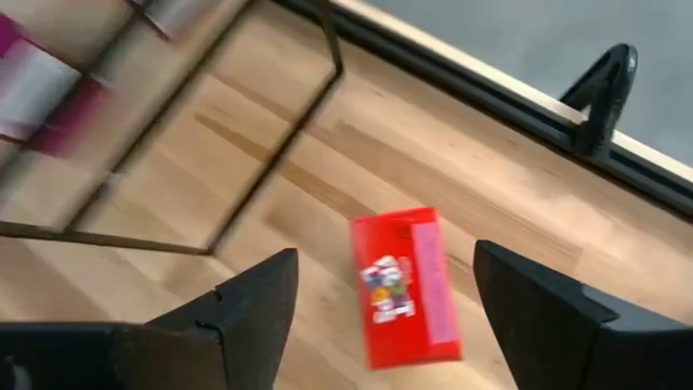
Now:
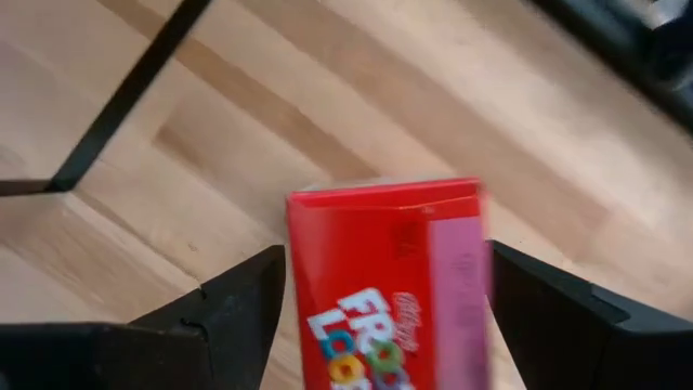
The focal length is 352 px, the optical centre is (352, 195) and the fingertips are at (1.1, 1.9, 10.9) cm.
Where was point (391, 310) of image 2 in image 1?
[399, 264]
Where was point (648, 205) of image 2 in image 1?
[611, 243]
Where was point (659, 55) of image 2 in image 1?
[582, 141]
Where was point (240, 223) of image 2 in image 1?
[317, 272]
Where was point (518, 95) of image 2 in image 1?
[496, 175]
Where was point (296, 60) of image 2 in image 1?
[349, 167]
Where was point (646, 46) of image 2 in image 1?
[573, 137]
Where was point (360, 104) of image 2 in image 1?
[391, 190]
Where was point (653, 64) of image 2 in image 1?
[580, 146]
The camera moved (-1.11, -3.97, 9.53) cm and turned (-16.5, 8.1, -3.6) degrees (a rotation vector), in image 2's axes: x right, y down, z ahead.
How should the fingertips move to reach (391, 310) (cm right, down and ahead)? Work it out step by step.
In image 1: (399, 264)
Lens distortion: small
Without the rotation = (399, 264) rotated by (16.5, -8.1, 3.6) degrees = (347, 163)
Shift in y = 163 - 310 = -147 px
Pixels from centre = 163 - 195 = -32 px
Depth = (focal length · move down - pixels from centre · move ahead) / shift = (352 · (-3.97) - (-32) · 9.53) / (-147) = (-1397.44 - (-304.96)) / (-147) = -1092.48 / (-147) = 7.4 cm
Right of the camera = (x - centre x) · depth / focal length = (391 - 352) · 7.4 / 352 = 0.8 cm
Down from the camera = (y - centre y) · depth / focal length = (310 - 195) · 7.4 / 352 = 2.4 cm
From the fingertips = (right, down, depth) - fingertips = (0.8, 2.4, 7.4) - (1.1, 1.9, 10.9) = (-0.3, 0.5, -3.5) cm
If I closed now, would that point be between the fingertips? maybe
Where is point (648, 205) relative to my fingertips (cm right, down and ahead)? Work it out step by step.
In image 1: (611, 243)
Lens distortion: small
Without the rotation = (611, 243) rotated by (16.5, -8.1, 3.6) degrees = (540, 154)
Shift in x = 540 - 648 = -108 px
Pixels from centre = 540 - 352 = 188 px
Depth = (focal length · move right - pixels from centre · move ahead) / shift = (352 · (-1.11) - 188 · 9.53) / (-108) = (-390.72 - 1791.64) / (-108) = -2182.36 / (-108) = 20.2 cm
Right of the camera ≈ 17.2 cm
Down from the camera ≈ 0.6 cm
From the fingertips = (right, down, depth) - fingertips = (17.2, 0.6, 20.2) - (1.1, 1.9, 10.9) = (16.1, -1.3, 9.3) cm
If I closed now, would that point be between the fingertips? no
